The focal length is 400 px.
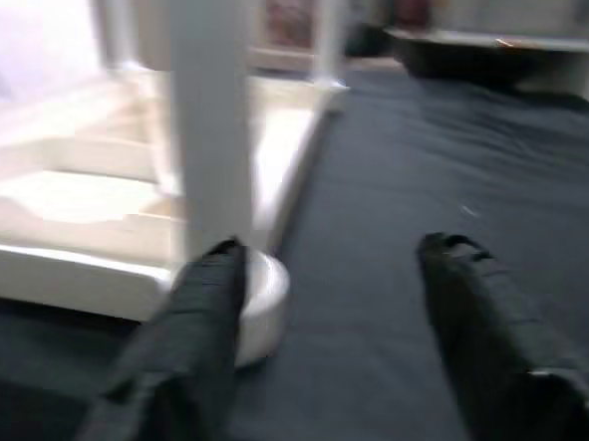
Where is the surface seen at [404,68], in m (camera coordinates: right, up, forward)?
(0.268, 0.373, 0.962)

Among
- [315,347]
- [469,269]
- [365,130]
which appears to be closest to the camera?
[469,269]

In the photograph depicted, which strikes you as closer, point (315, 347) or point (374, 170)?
point (315, 347)

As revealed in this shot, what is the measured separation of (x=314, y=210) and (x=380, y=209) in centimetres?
5.5

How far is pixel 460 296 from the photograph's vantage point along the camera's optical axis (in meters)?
0.076

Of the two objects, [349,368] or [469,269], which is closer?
[469,269]

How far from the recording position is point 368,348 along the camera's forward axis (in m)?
0.195

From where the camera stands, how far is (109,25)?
58.4 cm

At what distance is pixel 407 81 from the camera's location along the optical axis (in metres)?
0.800

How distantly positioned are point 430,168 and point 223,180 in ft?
0.991

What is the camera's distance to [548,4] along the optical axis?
0.804 metres

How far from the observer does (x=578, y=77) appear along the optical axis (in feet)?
2.734

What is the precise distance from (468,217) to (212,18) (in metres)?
0.261

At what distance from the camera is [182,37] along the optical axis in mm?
135

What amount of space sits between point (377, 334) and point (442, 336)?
0.125 meters

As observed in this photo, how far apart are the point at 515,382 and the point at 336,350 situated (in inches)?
5.45

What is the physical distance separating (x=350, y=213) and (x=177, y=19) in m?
0.217

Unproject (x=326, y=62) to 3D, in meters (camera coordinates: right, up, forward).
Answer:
(0.048, 0.235, 0.586)

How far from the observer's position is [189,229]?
0.543 ft

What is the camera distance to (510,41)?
0.812 meters

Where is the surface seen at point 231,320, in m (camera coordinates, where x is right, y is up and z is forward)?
(-0.012, -0.019, 0.078)

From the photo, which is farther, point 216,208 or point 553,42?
point 553,42

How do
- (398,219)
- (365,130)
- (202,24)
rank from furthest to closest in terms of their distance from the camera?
(365,130)
(398,219)
(202,24)
